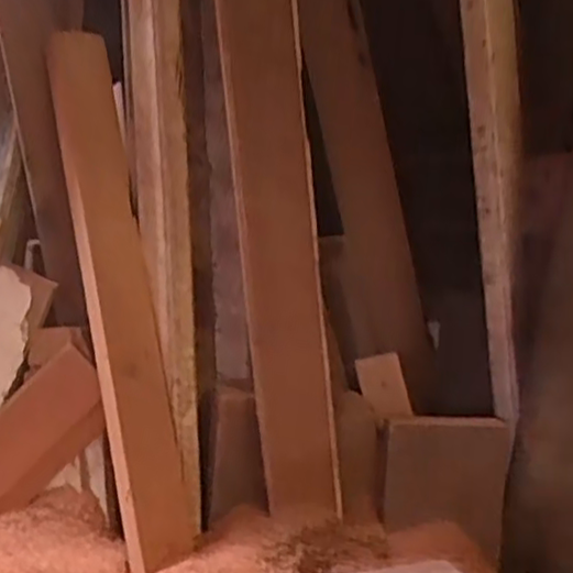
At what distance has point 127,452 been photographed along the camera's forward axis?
45.21 inches

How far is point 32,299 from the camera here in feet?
3.938

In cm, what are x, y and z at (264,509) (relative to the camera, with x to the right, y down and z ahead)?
(-3.6, 35.8, 124.1)

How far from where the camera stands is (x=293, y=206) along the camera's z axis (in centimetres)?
116.9

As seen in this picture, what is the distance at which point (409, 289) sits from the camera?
158.5 centimetres

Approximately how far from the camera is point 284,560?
1158 millimetres

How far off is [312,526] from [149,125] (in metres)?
0.682

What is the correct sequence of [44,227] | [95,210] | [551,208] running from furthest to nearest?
[551,208] > [44,227] > [95,210]

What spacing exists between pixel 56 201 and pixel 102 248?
146 mm

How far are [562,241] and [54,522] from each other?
2.903 feet

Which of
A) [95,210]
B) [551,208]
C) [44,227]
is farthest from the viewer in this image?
[551,208]

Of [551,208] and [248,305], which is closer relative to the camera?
[248,305]

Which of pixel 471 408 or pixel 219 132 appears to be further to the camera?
pixel 471 408

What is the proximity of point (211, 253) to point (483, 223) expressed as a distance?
466mm

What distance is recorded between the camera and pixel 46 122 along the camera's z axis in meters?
1.153

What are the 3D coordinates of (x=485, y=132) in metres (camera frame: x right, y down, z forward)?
(0.326, -0.252, 1.256)

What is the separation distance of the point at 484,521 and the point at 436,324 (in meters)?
0.480

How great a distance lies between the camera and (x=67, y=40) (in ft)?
3.781

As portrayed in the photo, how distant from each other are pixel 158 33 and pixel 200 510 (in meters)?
0.730

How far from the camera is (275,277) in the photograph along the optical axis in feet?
3.898

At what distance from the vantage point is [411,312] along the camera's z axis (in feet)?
5.311

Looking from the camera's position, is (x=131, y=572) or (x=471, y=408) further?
(x=471, y=408)

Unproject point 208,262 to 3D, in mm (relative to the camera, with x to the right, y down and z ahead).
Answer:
(-124, -39, 1208)
